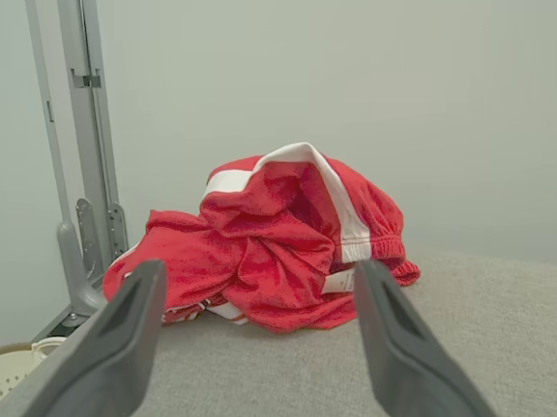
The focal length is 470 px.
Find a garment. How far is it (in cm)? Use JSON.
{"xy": [295, 217], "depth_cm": 36.4}
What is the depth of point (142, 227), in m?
0.965
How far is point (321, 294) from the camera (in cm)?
37.7
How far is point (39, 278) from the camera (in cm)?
81.7
